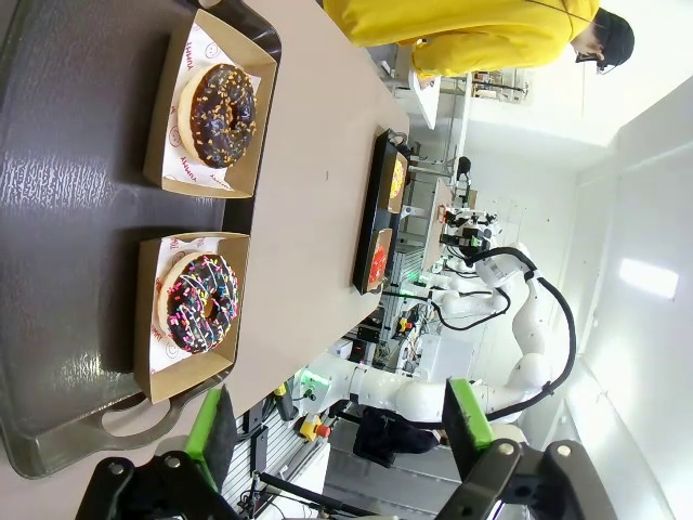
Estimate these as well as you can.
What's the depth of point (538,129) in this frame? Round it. 3.65m
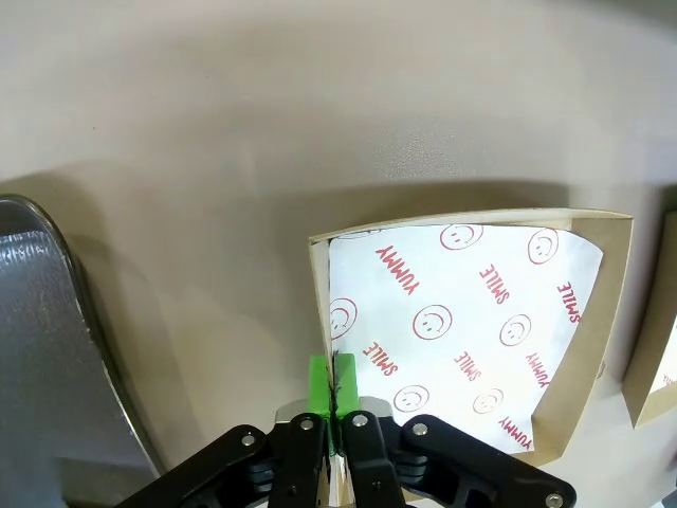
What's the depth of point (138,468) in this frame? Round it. 0.18m
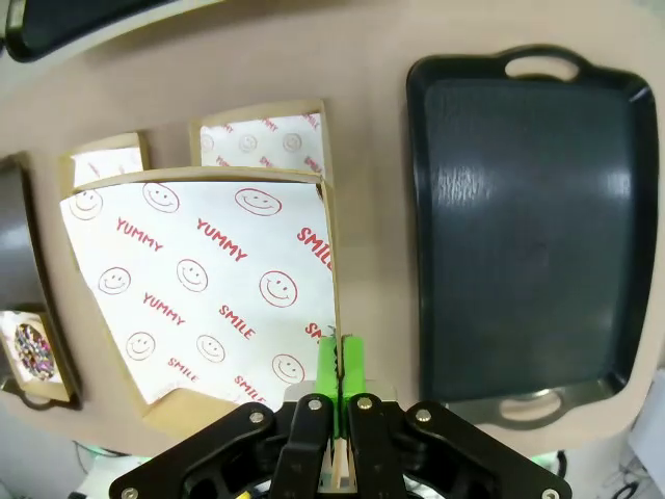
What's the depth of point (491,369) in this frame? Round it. 0.40m
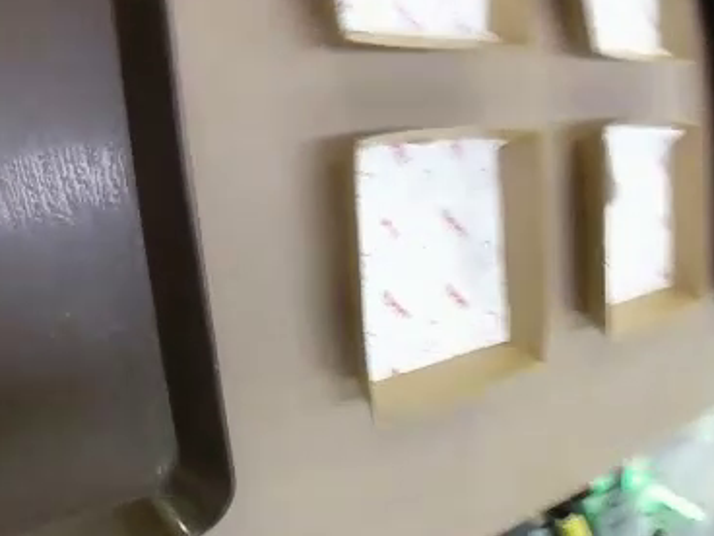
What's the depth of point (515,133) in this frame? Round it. 0.40m
